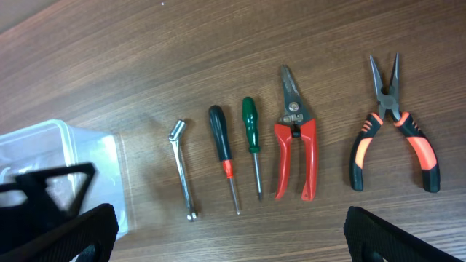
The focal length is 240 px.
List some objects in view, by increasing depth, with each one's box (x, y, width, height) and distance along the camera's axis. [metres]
1. red pruning shears: [350, 53, 90, 140], 0.260 m
2. red pruning shears: [275, 66, 43, 135], 0.296 m
3. green screwdriver: [242, 97, 20, 104], 0.307 m
4. black red screwdriver: [209, 105, 31, 110], 0.316 m
5. silver metal wrench: [168, 119, 29, 103], 0.338 m

